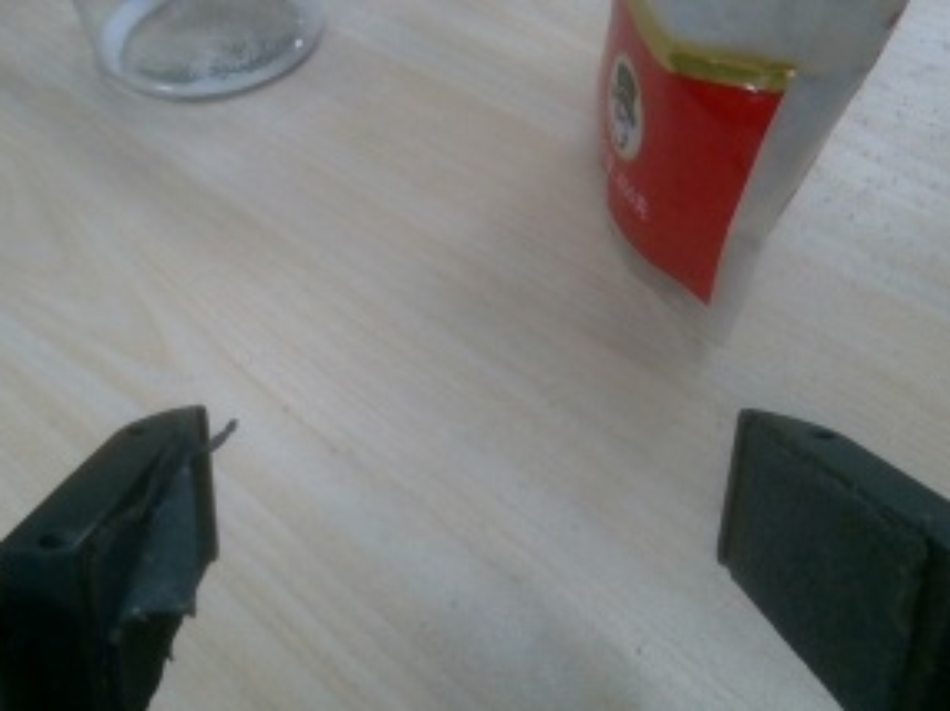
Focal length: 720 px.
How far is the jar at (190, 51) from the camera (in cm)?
25.3
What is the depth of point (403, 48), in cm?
24.1
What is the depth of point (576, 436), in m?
0.153
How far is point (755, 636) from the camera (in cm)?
12.9
